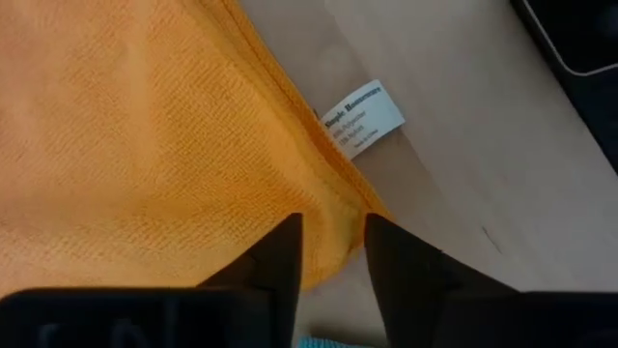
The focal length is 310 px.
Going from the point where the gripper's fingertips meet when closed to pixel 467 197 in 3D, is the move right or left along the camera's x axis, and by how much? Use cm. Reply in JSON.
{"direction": "right", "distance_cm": 5.3}

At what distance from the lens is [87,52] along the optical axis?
13.5 centimetres

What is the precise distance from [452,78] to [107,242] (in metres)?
0.16

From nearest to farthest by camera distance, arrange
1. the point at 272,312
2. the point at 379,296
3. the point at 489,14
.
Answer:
the point at 272,312, the point at 379,296, the point at 489,14

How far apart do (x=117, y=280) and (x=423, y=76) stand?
0.16 m

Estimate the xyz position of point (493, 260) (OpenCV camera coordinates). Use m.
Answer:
(0.075, 0.034, 0.128)

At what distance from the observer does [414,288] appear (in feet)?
0.23

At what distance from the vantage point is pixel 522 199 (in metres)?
0.12

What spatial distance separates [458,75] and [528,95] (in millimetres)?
28

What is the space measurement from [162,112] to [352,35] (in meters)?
0.09

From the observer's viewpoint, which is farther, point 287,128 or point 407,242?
point 287,128

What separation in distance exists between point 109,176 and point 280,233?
0.329ft

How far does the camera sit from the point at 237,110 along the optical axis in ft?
0.41

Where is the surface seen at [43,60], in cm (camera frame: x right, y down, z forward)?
(-11.9, -5.2, 13.8)

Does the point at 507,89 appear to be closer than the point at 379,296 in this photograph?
No

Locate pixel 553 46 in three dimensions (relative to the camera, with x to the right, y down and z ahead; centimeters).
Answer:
(8.4, -4.5, 10.8)

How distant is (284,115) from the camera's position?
122mm

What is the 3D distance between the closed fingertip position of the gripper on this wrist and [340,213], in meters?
0.01

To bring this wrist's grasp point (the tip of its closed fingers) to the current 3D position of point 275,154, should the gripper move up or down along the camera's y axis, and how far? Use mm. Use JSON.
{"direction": "up", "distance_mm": 28}

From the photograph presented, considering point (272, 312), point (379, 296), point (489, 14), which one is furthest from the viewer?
point (489, 14)

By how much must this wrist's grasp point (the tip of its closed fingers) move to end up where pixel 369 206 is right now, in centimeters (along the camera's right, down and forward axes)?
(1.3, -0.7, 1.4)

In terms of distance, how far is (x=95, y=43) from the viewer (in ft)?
0.44

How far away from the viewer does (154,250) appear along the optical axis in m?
0.14

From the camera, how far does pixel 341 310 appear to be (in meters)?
0.14

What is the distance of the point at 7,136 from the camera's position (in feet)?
0.47

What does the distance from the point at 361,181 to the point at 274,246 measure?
0.06 metres
